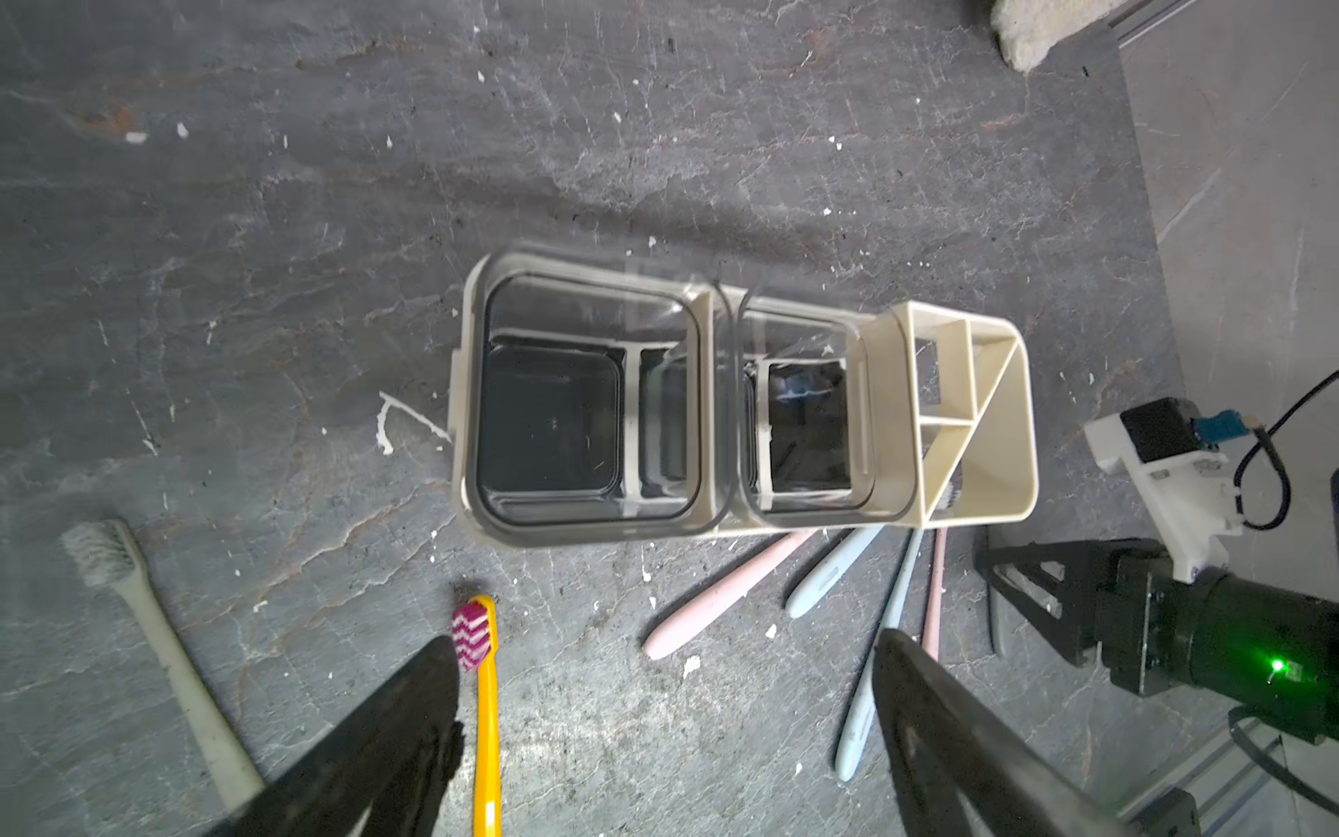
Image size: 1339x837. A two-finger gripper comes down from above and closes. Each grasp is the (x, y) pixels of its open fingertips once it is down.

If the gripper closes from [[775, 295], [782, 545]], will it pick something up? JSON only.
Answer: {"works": true}

